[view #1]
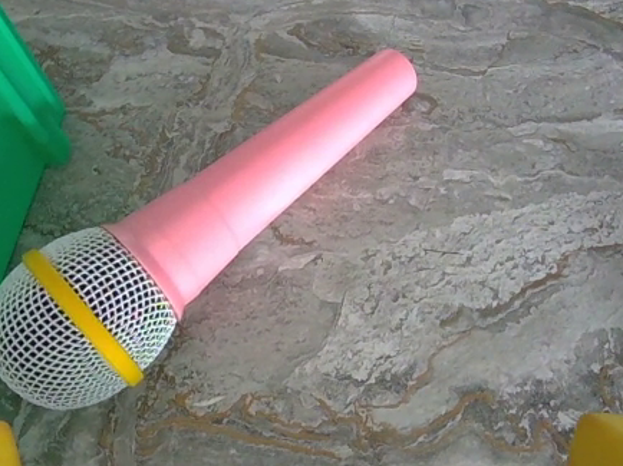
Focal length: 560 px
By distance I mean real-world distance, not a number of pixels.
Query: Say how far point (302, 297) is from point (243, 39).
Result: 12.5 centimeters
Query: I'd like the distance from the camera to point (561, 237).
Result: 21.0 centimeters
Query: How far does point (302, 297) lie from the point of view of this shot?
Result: 20.1 centimeters
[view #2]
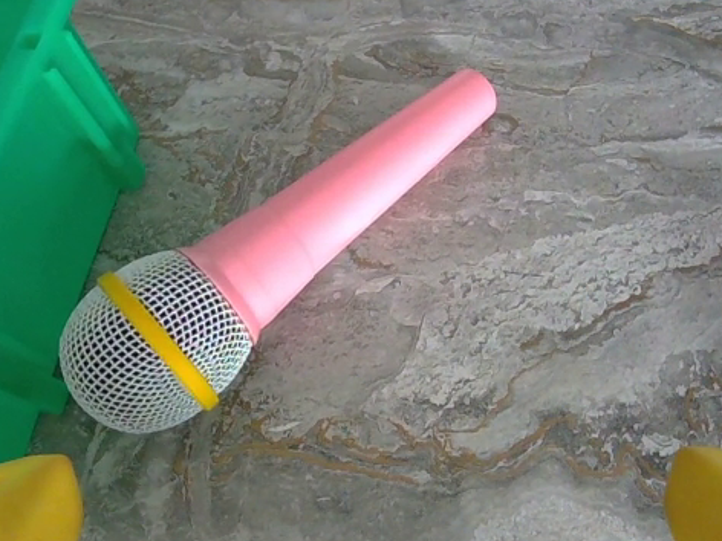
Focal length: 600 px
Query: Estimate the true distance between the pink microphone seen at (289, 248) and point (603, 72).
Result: 15.9 centimeters
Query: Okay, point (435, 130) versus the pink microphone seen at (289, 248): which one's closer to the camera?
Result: The pink microphone seen at (289, 248)
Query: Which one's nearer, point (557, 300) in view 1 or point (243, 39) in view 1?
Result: Point (557, 300) in view 1
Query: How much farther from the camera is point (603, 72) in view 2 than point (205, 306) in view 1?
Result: 4.9 centimeters
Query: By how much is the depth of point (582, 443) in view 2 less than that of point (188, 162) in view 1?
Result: 3.7 centimeters
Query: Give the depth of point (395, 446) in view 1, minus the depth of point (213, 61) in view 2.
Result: -8.8 centimeters
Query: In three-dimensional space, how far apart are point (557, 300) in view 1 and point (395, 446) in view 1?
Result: 7.7 centimeters
